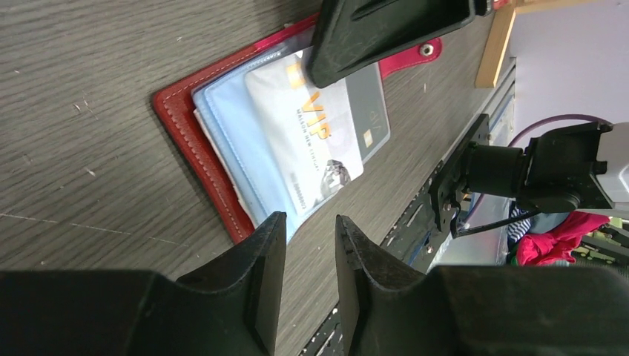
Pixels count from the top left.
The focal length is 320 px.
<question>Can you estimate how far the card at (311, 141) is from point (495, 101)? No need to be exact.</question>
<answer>About 470 mm.</answer>
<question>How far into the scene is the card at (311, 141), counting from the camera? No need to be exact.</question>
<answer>About 177 mm.</answer>
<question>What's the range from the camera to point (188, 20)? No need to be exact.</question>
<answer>About 129 mm.</answer>
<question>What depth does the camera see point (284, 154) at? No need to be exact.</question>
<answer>About 165 mm.</answer>
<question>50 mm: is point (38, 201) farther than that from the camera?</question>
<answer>Yep.</answer>
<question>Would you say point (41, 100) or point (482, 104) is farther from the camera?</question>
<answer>Point (482, 104).</answer>
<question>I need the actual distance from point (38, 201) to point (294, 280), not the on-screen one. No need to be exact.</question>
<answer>About 140 mm.</answer>
